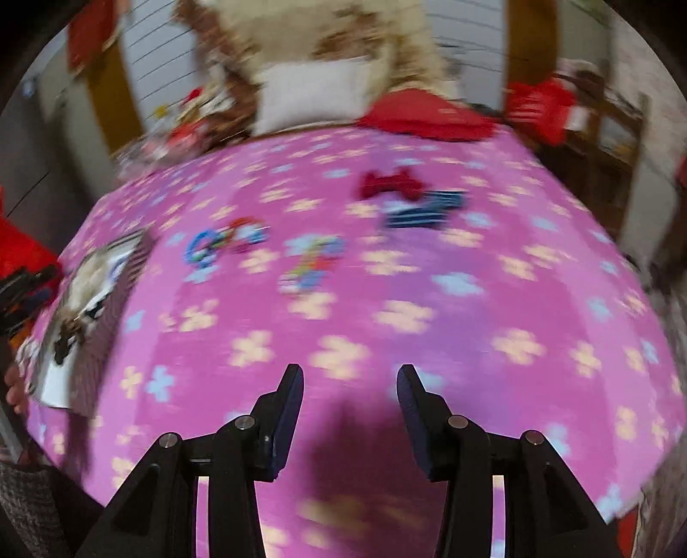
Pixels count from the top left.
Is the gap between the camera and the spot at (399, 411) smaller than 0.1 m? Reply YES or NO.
NO
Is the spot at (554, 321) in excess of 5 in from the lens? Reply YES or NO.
YES
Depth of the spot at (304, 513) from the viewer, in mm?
approximately 148 mm
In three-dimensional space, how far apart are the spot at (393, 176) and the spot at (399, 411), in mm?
approximately 337 mm
